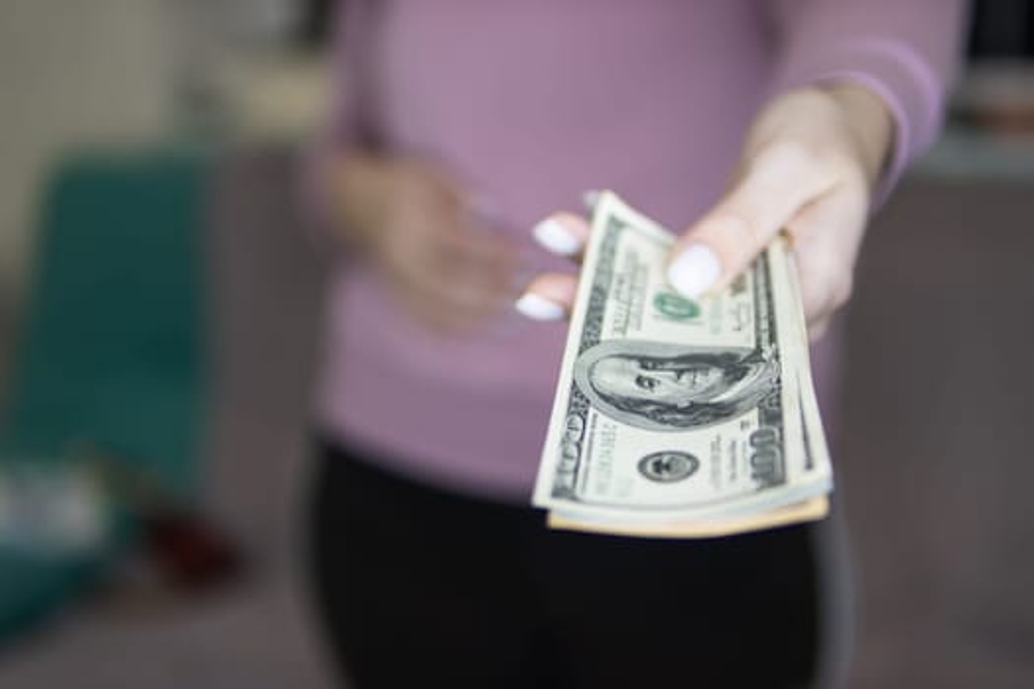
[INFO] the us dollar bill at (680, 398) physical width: 7.4 cm.
